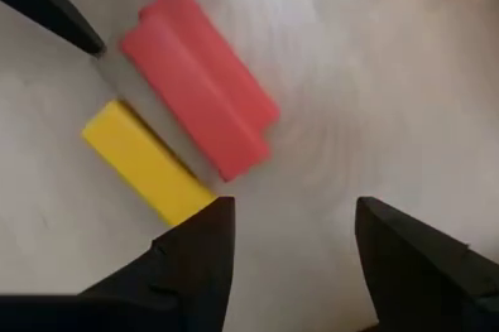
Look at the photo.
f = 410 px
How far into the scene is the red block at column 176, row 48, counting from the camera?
roughly 0.17 metres
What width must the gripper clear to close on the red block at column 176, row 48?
roughly 0.04 metres
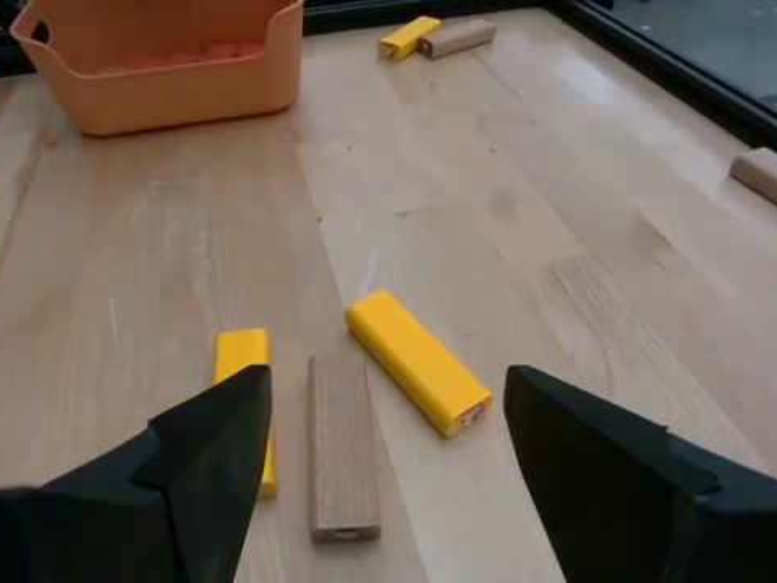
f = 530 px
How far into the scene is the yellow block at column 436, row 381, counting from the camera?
roughly 0.22 metres
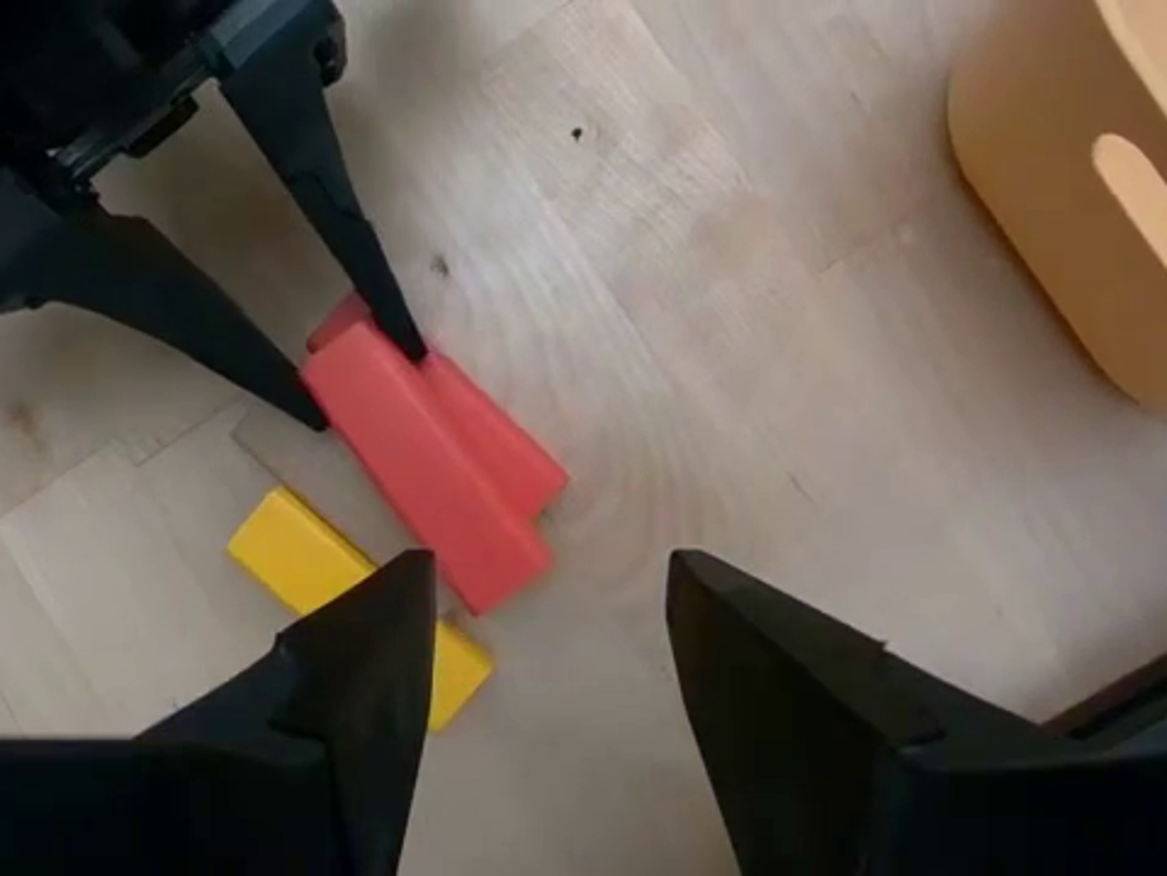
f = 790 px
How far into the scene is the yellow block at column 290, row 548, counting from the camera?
roughly 0.20 metres
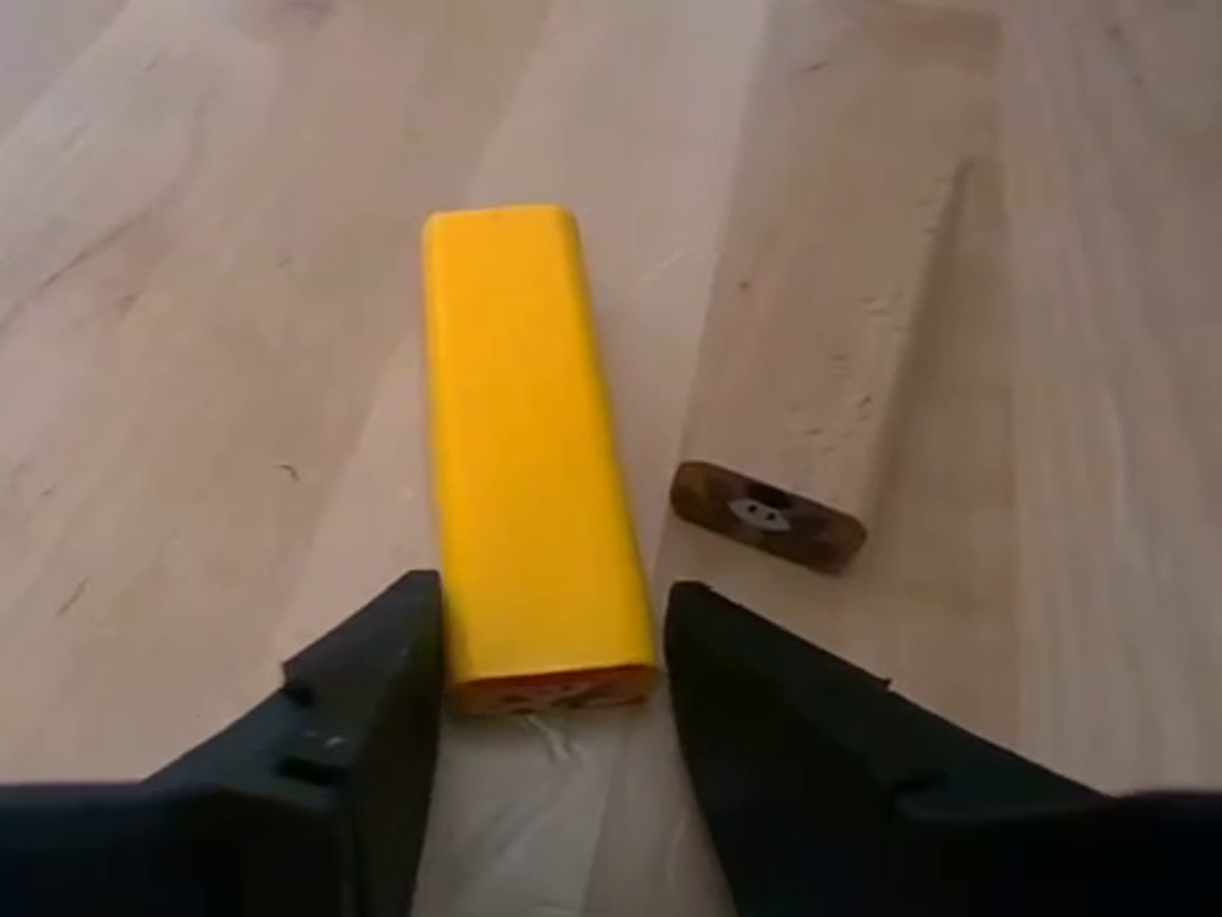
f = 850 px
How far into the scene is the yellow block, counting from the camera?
roughly 0.10 metres
